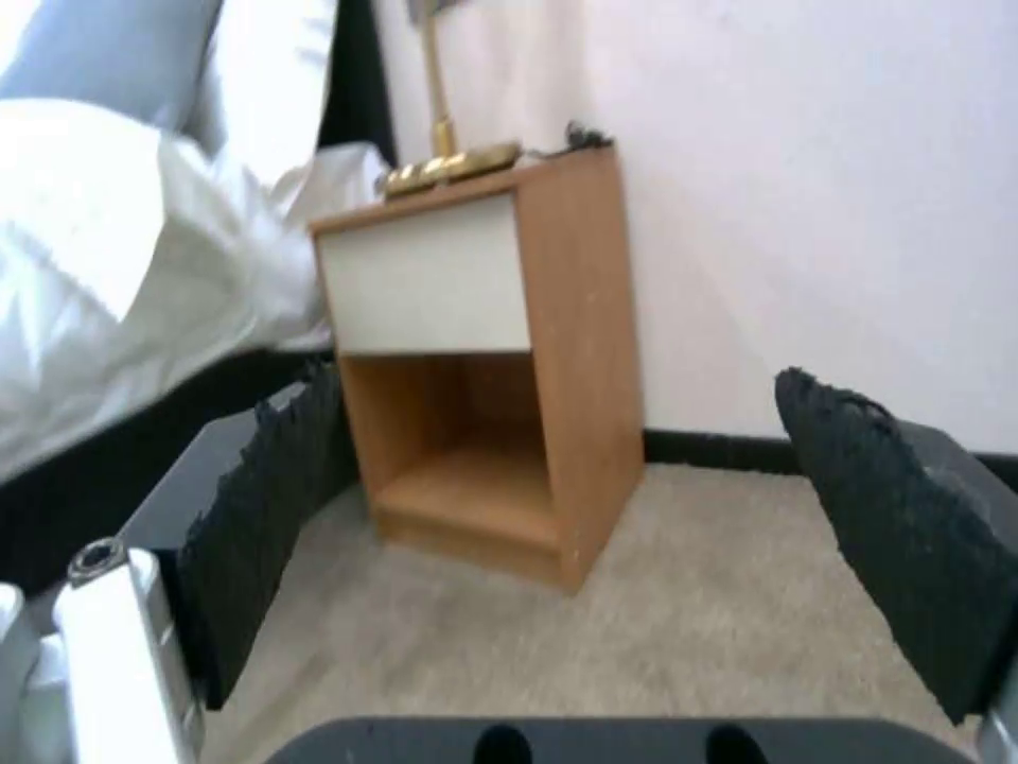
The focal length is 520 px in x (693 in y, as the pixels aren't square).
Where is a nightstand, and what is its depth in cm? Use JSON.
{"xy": [476, 371], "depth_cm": 112.4}
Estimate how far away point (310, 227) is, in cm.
79.2
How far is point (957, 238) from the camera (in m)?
0.663
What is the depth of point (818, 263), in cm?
75.2
